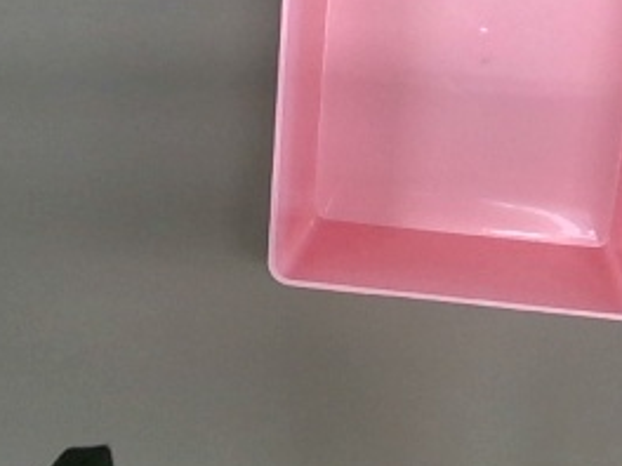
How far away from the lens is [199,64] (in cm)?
66.7

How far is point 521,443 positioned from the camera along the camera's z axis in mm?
725

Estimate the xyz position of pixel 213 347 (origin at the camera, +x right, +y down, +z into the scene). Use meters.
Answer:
(-0.073, 0.087, 0.744)

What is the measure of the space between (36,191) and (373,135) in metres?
0.261

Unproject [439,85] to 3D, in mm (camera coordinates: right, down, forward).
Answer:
(92, -105, 639)

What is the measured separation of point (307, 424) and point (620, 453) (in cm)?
24.8

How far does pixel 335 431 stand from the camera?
751mm

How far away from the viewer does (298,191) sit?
2.094 ft

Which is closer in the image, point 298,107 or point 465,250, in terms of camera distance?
point 298,107

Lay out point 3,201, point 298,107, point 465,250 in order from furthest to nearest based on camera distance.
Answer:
point 3,201, point 465,250, point 298,107

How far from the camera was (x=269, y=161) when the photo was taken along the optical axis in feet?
2.236

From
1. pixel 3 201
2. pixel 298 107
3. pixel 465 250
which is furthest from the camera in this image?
pixel 3 201

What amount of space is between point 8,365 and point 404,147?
369 mm

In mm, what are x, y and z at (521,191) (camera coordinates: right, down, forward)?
(154, -30, 654)

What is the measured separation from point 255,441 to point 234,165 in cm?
22.9

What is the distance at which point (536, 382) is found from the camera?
70.4 centimetres

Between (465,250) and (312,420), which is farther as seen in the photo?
(312,420)

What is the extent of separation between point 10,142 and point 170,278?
15.7 cm

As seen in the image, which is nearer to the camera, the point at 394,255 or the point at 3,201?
the point at 394,255

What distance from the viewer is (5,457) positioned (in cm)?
81.5

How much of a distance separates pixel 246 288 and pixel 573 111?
282 mm

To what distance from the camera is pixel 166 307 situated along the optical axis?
73.9 cm

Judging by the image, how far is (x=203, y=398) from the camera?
0.762 metres
